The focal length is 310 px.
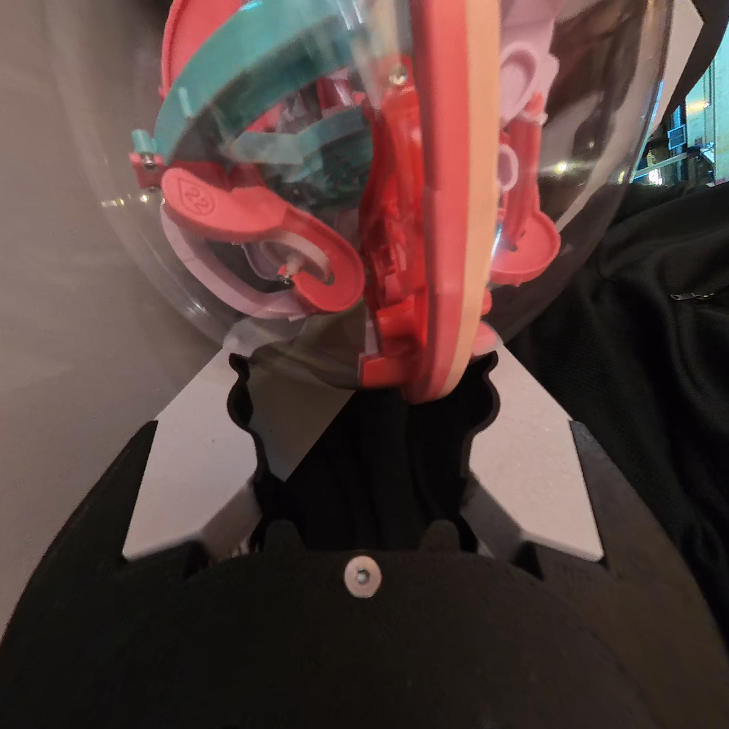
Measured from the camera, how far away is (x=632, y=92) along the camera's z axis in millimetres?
61

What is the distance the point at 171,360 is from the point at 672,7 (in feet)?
0.581

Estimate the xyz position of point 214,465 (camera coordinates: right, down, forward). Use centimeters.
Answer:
(-3.5, 2.4, 7.2)

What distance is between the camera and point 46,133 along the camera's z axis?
0.110 metres

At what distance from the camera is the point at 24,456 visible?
9.9cm

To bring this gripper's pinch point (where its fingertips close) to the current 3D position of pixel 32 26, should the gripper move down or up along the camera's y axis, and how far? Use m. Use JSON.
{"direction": "up", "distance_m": 0.106}

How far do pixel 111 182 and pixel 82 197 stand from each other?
1.3cm

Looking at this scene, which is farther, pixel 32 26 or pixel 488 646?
pixel 32 26

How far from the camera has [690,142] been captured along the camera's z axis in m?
4.402

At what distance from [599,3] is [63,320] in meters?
0.165

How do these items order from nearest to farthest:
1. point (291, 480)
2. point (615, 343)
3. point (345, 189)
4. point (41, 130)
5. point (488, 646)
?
point (488, 646), point (345, 189), point (41, 130), point (291, 480), point (615, 343)

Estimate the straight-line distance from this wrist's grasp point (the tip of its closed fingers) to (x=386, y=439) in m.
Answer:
0.106

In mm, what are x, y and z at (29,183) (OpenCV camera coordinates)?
(-115, -62, 105)

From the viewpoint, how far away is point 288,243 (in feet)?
0.240

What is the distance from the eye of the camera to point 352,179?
6.5cm

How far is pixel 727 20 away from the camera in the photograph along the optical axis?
0.410ft

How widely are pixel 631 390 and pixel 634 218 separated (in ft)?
0.608

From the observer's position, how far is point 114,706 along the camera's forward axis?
0.123 feet

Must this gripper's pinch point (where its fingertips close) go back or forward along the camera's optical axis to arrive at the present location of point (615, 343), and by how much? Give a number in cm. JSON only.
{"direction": "forward", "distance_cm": 7.2}

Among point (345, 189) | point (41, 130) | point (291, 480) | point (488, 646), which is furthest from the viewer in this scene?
point (291, 480)

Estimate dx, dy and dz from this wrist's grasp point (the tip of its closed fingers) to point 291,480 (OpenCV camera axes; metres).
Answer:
(-0.040, 0.079, 0.016)

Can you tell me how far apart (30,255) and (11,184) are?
0.024m

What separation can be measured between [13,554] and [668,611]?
0.542 feet

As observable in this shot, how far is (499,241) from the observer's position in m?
0.074

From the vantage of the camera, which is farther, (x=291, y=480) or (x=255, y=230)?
(x=291, y=480)

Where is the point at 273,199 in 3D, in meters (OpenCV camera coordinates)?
(-0.020, -0.036, 0.067)
